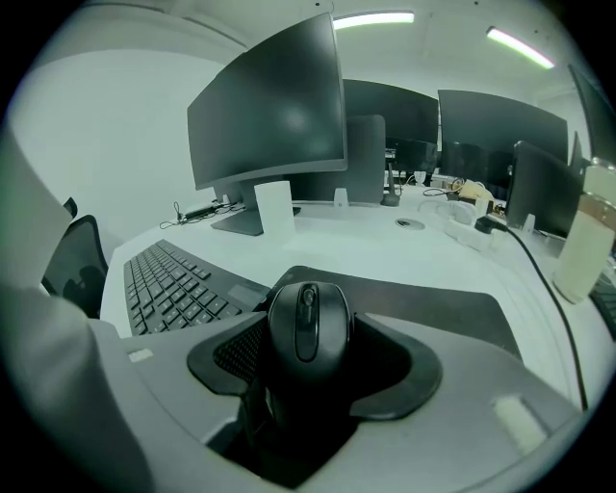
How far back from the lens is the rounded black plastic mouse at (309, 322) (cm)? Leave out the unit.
9.4
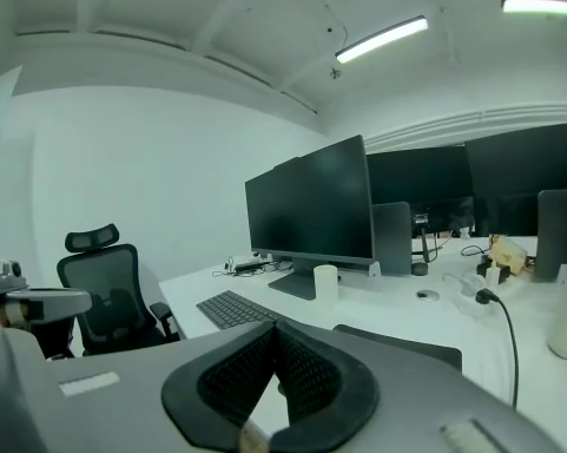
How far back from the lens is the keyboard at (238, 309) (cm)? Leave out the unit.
45.7
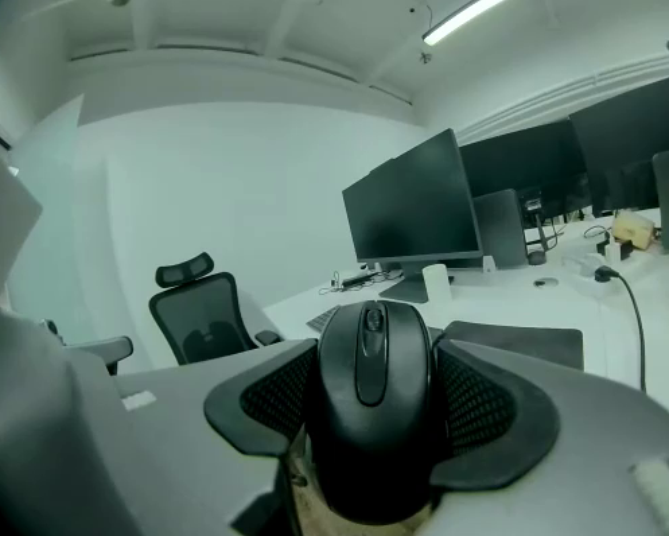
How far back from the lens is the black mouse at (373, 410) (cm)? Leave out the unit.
8.1
